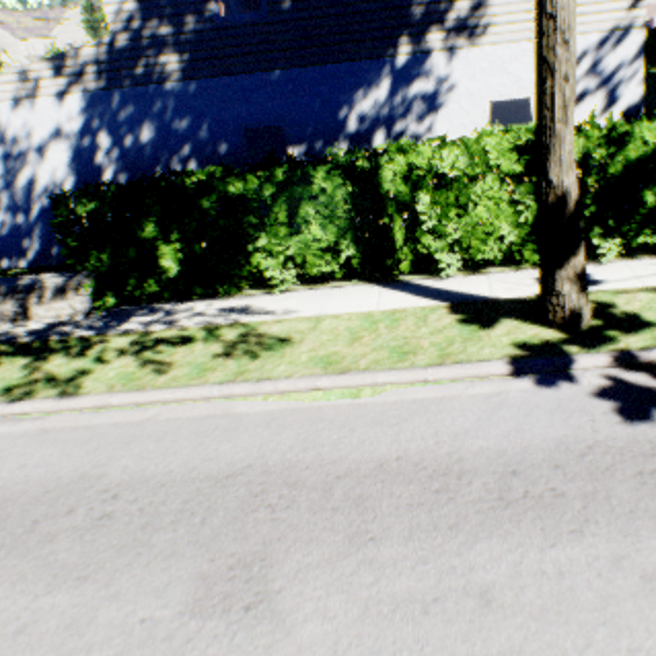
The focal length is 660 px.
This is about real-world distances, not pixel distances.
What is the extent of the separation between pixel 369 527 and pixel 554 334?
3934mm

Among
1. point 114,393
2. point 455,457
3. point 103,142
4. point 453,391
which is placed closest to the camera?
point 455,457

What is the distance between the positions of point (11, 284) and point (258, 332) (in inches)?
183

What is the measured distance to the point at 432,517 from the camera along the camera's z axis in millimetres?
5848

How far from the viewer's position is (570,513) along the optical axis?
219 inches

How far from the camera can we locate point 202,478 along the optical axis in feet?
23.1

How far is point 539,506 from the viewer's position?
570 centimetres

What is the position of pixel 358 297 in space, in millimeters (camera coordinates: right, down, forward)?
(556, -510, 10622)

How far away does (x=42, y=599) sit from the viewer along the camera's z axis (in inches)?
232

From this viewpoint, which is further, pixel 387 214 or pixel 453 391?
pixel 387 214

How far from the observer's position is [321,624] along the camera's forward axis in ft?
16.6

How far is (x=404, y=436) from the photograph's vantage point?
7.06 metres

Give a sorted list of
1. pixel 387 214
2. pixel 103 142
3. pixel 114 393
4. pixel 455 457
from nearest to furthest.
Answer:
pixel 455 457 < pixel 114 393 < pixel 387 214 < pixel 103 142

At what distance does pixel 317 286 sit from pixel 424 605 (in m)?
6.97

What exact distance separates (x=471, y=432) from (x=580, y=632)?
2.60 metres

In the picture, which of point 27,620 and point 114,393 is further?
point 114,393

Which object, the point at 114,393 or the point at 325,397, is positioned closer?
the point at 325,397

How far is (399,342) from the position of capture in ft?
29.1

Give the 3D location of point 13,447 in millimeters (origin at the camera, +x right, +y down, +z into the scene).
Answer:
(-3615, 1378, 8336)

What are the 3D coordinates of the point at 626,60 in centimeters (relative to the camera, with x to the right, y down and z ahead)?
(577, -515, 1183)

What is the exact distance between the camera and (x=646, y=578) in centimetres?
478

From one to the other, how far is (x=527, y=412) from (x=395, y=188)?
4.80 m

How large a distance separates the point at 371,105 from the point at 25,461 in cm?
883
